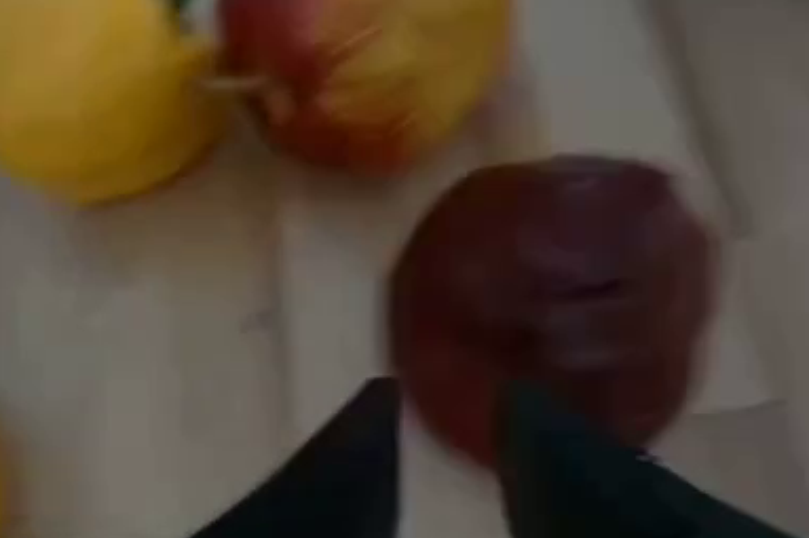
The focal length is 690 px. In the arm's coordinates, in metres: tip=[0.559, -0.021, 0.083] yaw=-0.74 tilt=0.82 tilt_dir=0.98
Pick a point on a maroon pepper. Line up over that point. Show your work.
Maroon pepper: pixel (554, 309)
Going straight down, the gripper lands at: (470, 465)
Offset right in the image ≈ 0.019 m
Offset up in the image ≈ 0.021 m
Image right, in the arm's axes = (cos(yaw), sin(yaw)) = (cos(-0.74), sin(-0.74)) = (0.738, -0.674)
Image up, in the arm's axes = (-sin(yaw), cos(yaw)) = (0.674, 0.738)
Move = offset right × image right + offset up × image up = 0.019 × (0.738, -0.674) + 0.021 × (0.674, 0.738) = (0.028, 0.003) m
Target = tip + move = (0.559, -0.021) + (0.028, 0.003) = (0.587, -0.018) m
Distance to move = √(0.028² + 0.003²) = 0.028 m
Lined up already (within 0.02 m)? 0.028 ≥ 0.02, so no
